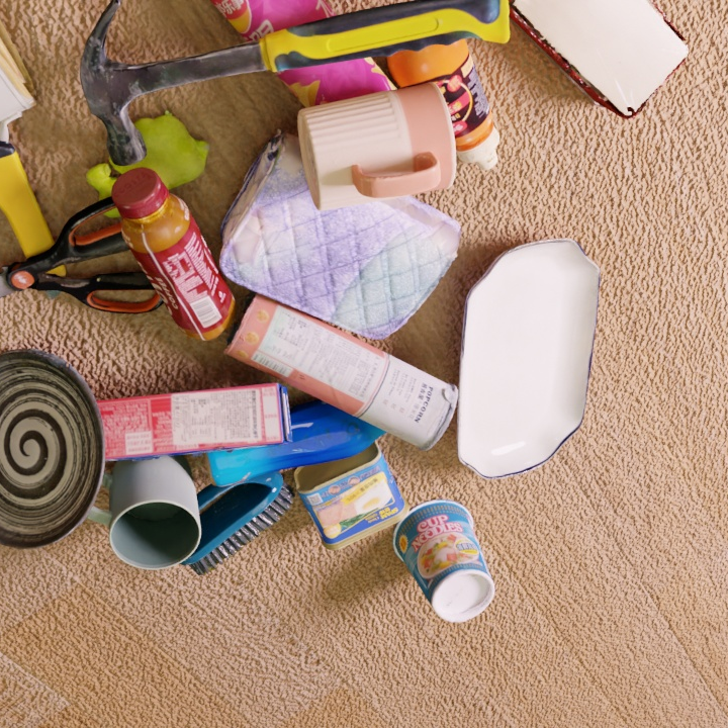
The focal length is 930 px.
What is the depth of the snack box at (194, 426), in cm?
85.7
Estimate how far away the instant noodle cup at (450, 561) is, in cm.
102.3
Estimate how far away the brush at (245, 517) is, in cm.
95.8
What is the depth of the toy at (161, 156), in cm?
78.3
